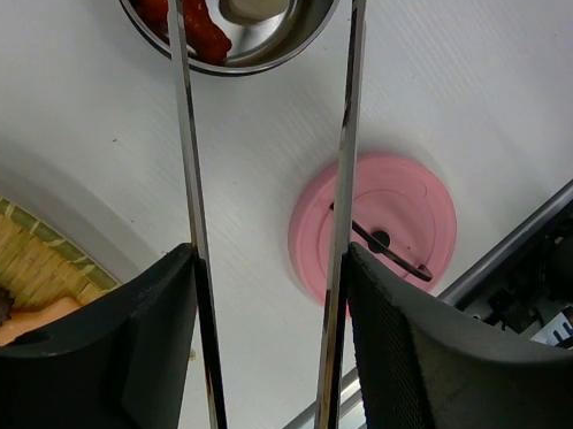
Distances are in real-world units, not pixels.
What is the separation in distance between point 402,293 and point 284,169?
0.22m

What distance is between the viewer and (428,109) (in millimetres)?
323

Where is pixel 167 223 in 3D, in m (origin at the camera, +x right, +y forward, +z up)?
(-0.081, 0.301, -0.006)

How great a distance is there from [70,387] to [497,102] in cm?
35.0

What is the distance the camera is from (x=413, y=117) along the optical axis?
0.32m

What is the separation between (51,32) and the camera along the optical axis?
0.830ft

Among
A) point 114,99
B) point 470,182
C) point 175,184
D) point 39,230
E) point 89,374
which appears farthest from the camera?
point 470,182

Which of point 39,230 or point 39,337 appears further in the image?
point 39,230

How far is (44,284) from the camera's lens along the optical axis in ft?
0.91

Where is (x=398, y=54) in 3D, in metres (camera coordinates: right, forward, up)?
(0.077, 0.307, 0.110)

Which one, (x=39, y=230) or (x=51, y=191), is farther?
(x=51, y=191)

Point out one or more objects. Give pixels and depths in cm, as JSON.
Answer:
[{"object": "pink lid", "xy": [397, 207], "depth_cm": 32.2}, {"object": "pot", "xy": [316, 0], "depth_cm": 25.0}]

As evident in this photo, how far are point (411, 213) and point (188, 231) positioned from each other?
15.8 centimetres

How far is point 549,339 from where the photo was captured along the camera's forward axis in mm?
407

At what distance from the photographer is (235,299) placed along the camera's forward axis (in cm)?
32.8

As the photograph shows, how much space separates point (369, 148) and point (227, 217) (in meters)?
0.11

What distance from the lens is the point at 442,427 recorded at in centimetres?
6.7

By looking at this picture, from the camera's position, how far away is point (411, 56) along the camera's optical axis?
310 mm
